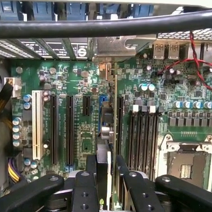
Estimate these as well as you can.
**Question:** how far is the gpu at pixel (103, 154) from the point at (7, 141) in real life
Use centimetres.
**Answer:** around 15.7 centimetres

**Question:** Given the gpu at pixel (103, 154) and the point at (157, 0), return the one farther from the camera.
**Answer:** the gpu at pixel (103, 154)

**Question:** Compare the depth of the point at (183, 146) and the point at (153, 201); which is closer to the camera?
**Answer:** the point at (153, 201)

**Question:** From the point at (157, 0), how far is the point at (91, 103), in centimetres?
**Answer:** around 16.4 centimetres

**Question:** Find the depth of the point at (7, 141). Use centimetres.
**Answer:** around 23.5 centimetres

**Question:** Looking at this photo, what's the depth of the point at (68, 125), in centimetres?
**Answer:** around 23.3 centimetres

**Question:** what is distance of the point at (76, 154) to the camera
Use centimetres.
**Answer:** around 24.5 centimetres

**Question:** So is the point at (91, 103) further from the camera than 40 centimetres, would you say? Reply YES or NO.
**Answer:** NO

